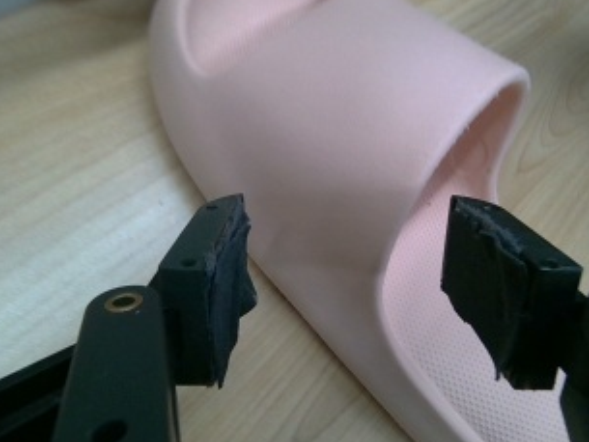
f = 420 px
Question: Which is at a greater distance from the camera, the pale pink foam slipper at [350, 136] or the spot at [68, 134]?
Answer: The spot at [68, 134].

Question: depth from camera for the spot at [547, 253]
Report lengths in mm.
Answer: About 73 millimetres.

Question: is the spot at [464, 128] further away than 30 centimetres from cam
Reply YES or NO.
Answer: NO.

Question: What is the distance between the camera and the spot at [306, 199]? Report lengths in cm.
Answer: About 13.1 centimetres.

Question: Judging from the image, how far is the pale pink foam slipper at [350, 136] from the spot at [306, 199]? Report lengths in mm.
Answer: About 24 millimetres.

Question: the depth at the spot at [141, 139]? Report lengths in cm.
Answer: About 16.9 centimetres.

